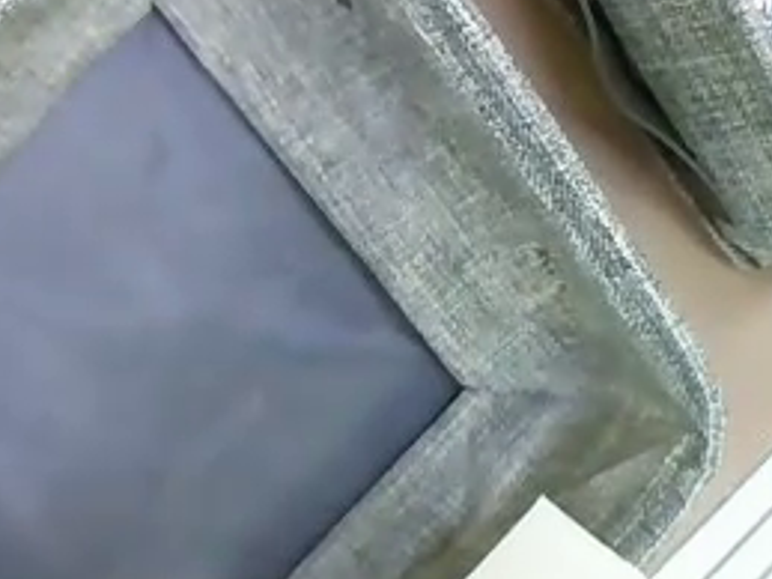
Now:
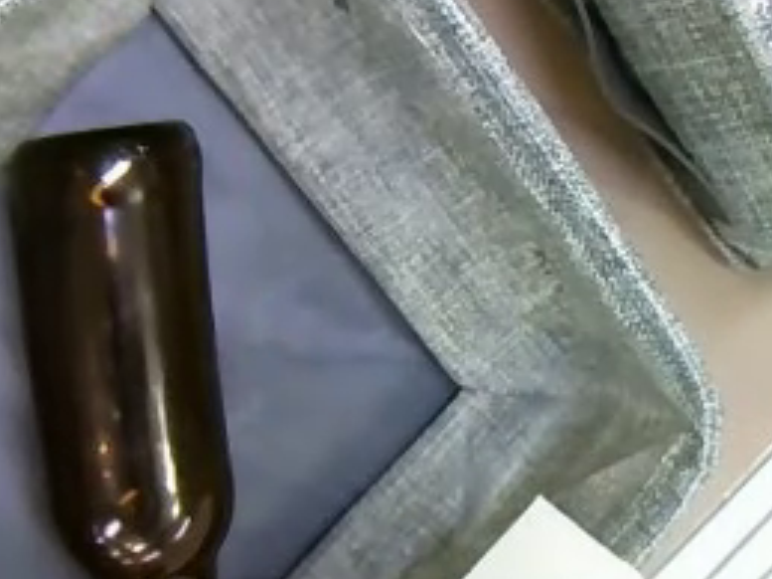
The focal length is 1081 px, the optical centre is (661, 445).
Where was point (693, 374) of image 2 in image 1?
[697, 374]
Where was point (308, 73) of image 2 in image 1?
[310, 70]
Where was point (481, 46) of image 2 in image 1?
[486, 44]
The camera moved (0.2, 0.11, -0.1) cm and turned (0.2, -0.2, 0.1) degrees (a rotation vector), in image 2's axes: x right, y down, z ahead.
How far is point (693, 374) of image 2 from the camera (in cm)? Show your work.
Match in image 1: (697, 374)
Lens distortion: small
With the camera's turn undone = (697, 374) rotated by (-0.2, 0.2, -0.1) degrees = (701, 378)
Disparity in x = 701 − 693 = 8 px, too small to triangulate
Estimated depth ≈ 29.9 cm
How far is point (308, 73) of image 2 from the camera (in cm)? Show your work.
Match in image 1: (310, 70)
Lens distortion: too large to triangulate
Estimated depth ≈ 28.1 cm
